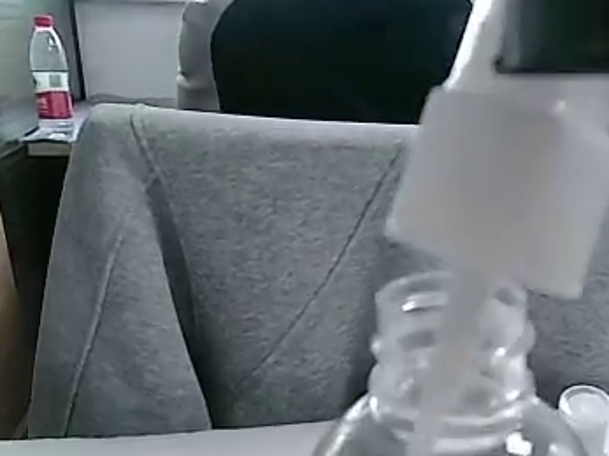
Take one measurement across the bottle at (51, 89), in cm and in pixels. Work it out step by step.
Real size ≈ 20.2 cm
Opposite edges: (41, 14), (58, 132)
Apparent size = √((58 − 41)² + (132 − 14)²) = 119 px
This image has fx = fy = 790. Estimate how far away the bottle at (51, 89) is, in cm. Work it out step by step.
Depth = focal length × real size ÷ apparent size = 790 × 20.2 ÷ 119 = 134.1 cm
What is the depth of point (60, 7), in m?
1.68
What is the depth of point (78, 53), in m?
1.78
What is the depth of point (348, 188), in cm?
49.5
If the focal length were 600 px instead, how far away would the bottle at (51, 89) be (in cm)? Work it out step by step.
Depth = focal length × real size ÷ apparent size = 600 × 20.2 ÷ 119 = 101.8 cm
